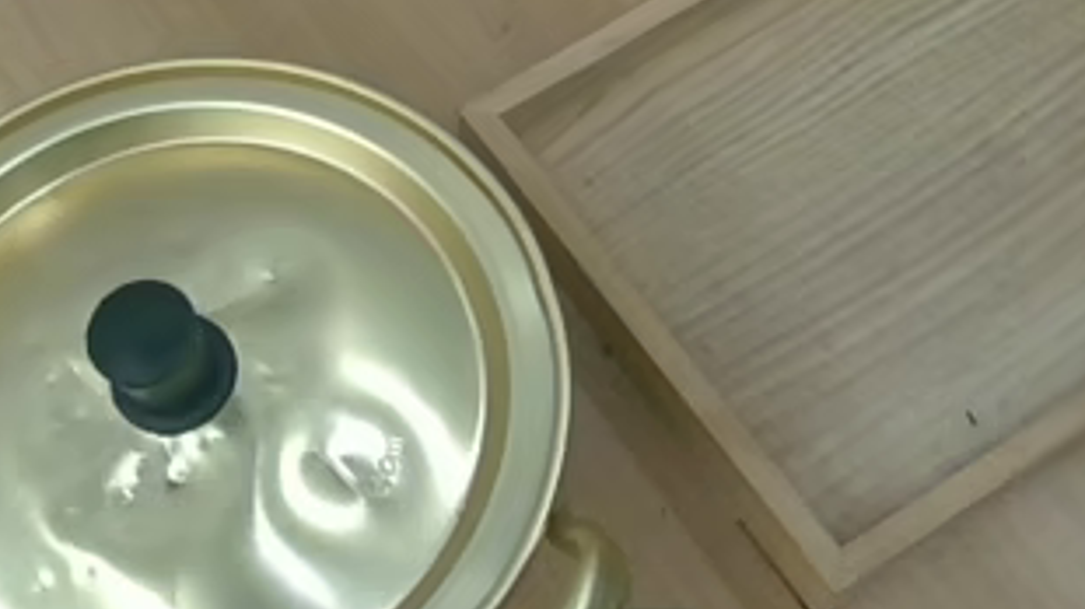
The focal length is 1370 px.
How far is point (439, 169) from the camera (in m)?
0.31
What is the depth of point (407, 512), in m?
0.28
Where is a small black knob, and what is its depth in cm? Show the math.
Position in the image: (162, 351)
Edges: (101, 301), (215, 414)
Size in pixels = sqrt((215 - 101)**2 + (414 - 301)**2) = 161 px
Real size ~ 3.4 cm
Depth = focal length * real size / size in pixels = 1370 * 3.4 / 161 = 28.9 cm
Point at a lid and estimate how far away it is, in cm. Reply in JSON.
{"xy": [285, 446], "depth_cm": 28.4}
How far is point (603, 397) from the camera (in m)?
0.36
